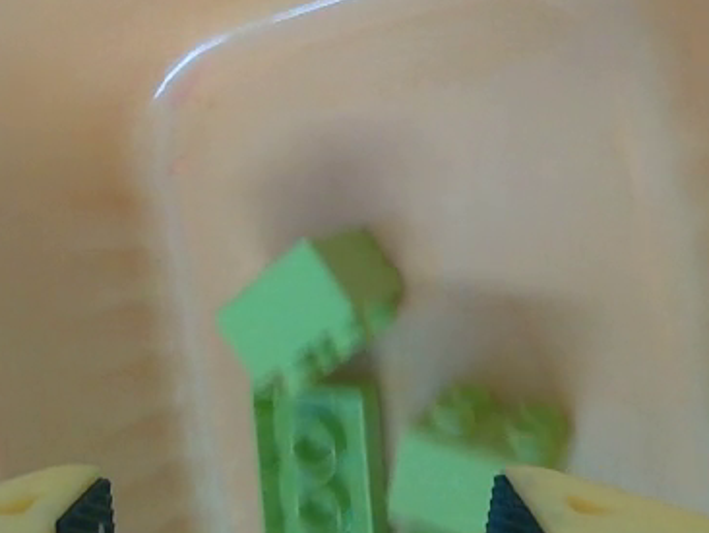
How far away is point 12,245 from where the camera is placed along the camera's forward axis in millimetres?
173

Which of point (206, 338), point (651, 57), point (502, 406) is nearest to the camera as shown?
point (651, 57)

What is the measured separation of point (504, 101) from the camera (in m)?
0.170

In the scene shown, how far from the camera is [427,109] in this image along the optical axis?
177 mm

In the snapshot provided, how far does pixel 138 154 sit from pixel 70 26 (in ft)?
0.158

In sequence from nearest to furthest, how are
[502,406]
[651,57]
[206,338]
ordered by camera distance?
[651,57], [502,406], [206,338]

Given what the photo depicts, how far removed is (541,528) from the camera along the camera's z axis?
79mm

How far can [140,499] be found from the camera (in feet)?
0.666

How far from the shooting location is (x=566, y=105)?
0.165 meters

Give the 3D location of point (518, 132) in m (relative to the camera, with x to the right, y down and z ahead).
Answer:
(0.036, -0.030, 0.170)

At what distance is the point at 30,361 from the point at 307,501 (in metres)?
0.077

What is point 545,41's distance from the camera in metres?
0.164

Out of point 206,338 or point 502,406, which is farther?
point 206,338

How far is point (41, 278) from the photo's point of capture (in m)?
0.180

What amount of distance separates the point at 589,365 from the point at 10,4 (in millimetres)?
147

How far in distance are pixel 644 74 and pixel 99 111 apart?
130 millimetres

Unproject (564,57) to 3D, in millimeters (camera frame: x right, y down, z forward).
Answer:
(45, -45, 163)

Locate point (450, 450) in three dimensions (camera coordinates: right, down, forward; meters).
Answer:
(0.019, 0.036, 0.155)

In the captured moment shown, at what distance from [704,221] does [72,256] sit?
145 mm

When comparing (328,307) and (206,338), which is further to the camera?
(206,338)

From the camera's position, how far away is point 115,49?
0.180 meters

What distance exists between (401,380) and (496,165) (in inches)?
2.26

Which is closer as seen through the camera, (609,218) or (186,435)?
(609,218)
